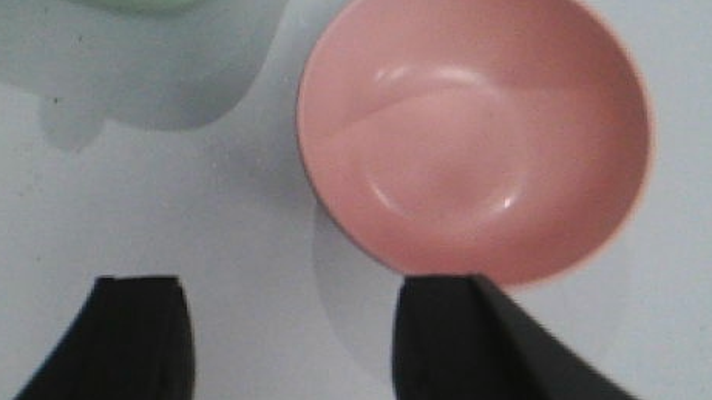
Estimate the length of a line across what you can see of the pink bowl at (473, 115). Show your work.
Actual size ≈ 13.6 cm
Edges: (299, 105), (651, 140)
Size in pixels = √((651 − 299)² + (140 − 105)²) = 354 px
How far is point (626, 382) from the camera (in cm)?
31.3
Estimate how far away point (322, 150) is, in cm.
32.0
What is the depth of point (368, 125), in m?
0.331
